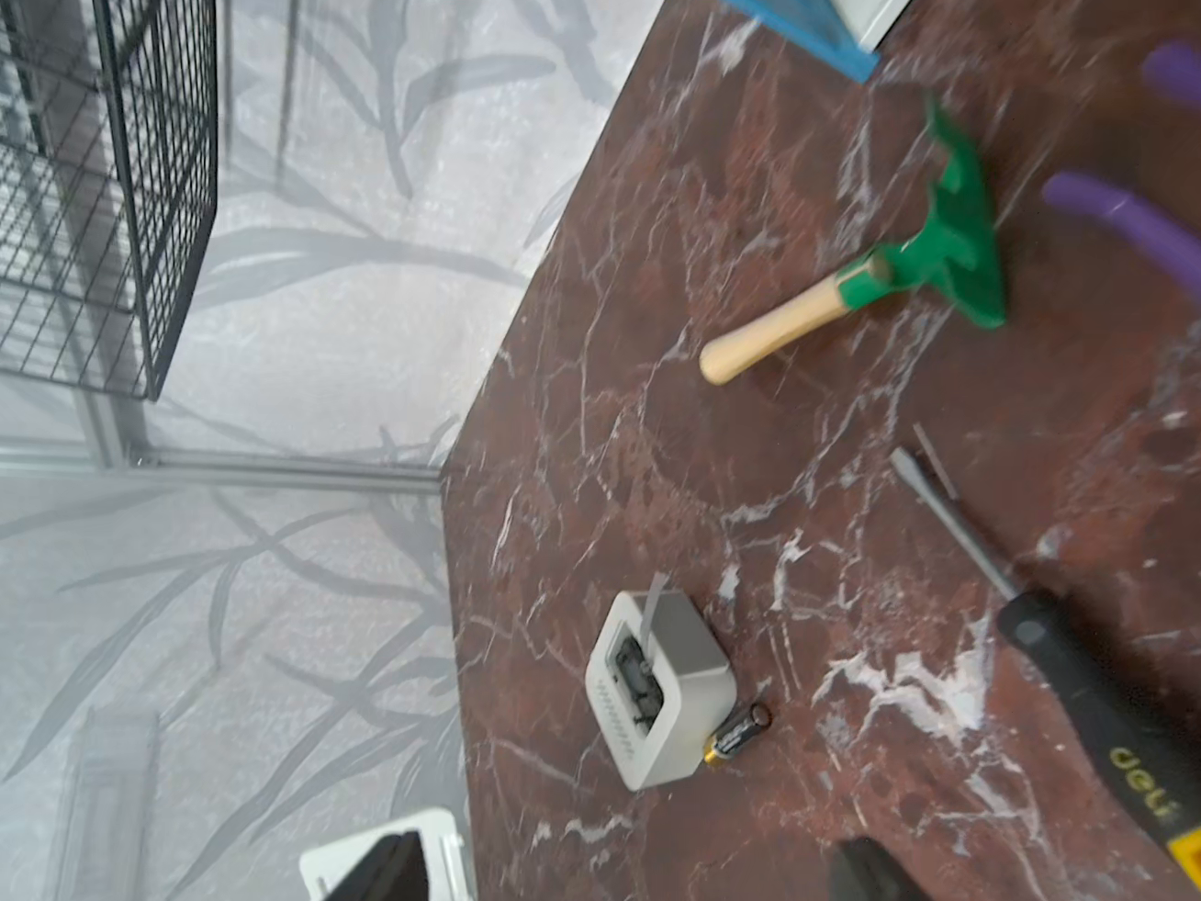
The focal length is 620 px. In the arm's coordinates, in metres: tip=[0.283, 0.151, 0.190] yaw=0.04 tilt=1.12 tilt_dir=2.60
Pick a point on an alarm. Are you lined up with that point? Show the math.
Alarm: pixel (661, 692)
Where the gripper would land if lowered vertically: (1127, 717)
Error right in the picture ≈ -0.221 m
Error up in the picture ≈ -0.035 m, after correcting for the viewing angle (in raw pixels, the point is above the landing spot)
Picture right, in the arm's axes = (cos(yaw), sin(yaw)) = (cos(0.04), sin(0.04)) = (0.999, 0.040)
Picture up, in the arm's axes = (-sin(yaw), cos(yaw)) = (-0.040, 0.999)
Move = error right × picture right + error up × picture up = -0.221 × (0.999, 0.040) + (-0.035) × (-0.040, 0.999) = (-0.219, -0.044) m
Target = tip + move = (0.283, 0.151) + (-0.219, -0.044) = (0.064, 0.107) m
Length of the move = √((-0.219)² + (-0.044)²) = 0.223 m
Lined up (within 0.02 m)? 0.223 ≥ 0.02, so no
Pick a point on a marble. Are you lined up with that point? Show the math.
Marble: pixel (808, 381)
Where the gripper would land if lowered vertically: (1127, 717)
Error right in the picture ≈ -0.133 m
Error up in the picture ≈ 0.120 m
Picture right, in the arm's axes = (cos(yaw), sin(yaw)) = (cos(0.04), sin(0.04)) = (0.999, 0.040)
Picture up, in the arm's axes = (-sin(yaw), cos(yaw)) = (-0.040, 0.999)
Move = error right × picture right + error up × picture up = -0.133 × (0.999, 0.040) + 0.120 × (-0.040, 0.999) = (-0.138, 0.115) m
Target = tip + move = (0.283, 0.151) + (-0.138, 0.115) = (0.145, 0.266) m
Length of the move = √((-0.138)² + 0.115²) = 0.180 m
Lined up (within 0.02 m)? 0.180 ≥ 0.02, so no
